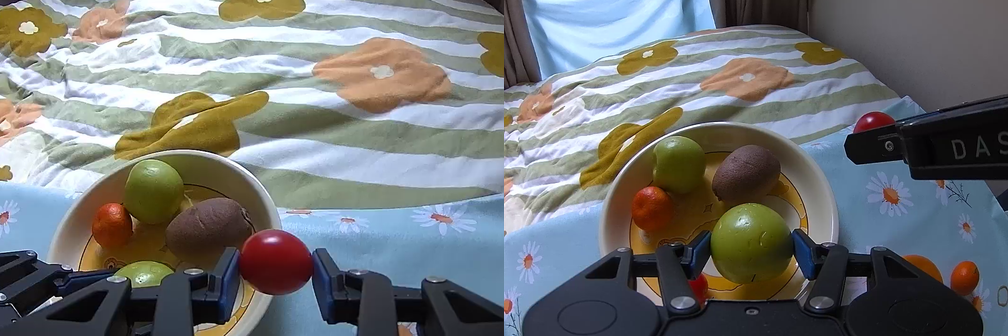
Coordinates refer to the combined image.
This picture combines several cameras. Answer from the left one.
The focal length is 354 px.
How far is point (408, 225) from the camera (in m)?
0.280
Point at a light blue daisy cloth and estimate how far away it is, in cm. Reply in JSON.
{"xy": [482, 241], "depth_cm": 25.2}
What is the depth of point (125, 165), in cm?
30.4
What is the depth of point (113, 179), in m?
0.300
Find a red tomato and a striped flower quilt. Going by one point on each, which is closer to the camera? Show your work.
Red tomato: at (276, 269), depth: about 13.0 cm
Striped flower quilt: at (316, 71), depth: about 72.3 cm
Compare the depths: 13.0 < 72.3
Answer: red tomato
